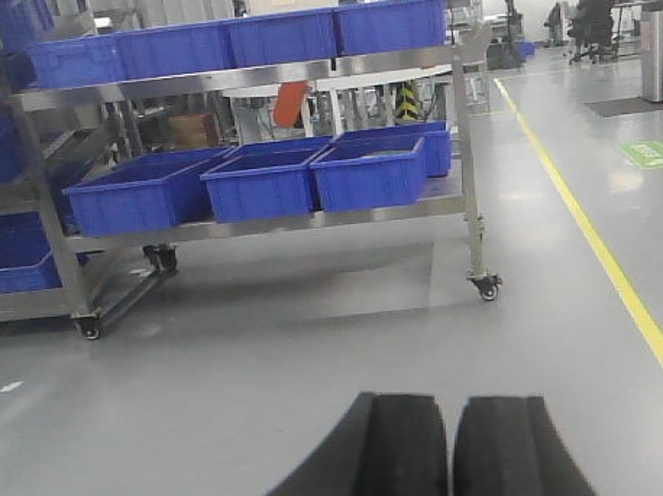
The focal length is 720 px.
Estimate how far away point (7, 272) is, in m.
2.62
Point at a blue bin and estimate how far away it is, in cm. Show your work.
Pixel: (408, 22)
Opposite edges: (339, 32), (445, 18)
Size in pixels = √((445 - 339)² + (32 - 18)²) = 107 px
Physical size ≈ 33.1 cm
Depth = focal length · physical size / size in pixels = 720 · 33.1 / 107 = 222.7 cm
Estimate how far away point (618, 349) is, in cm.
208.4
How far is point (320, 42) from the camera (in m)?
2.23
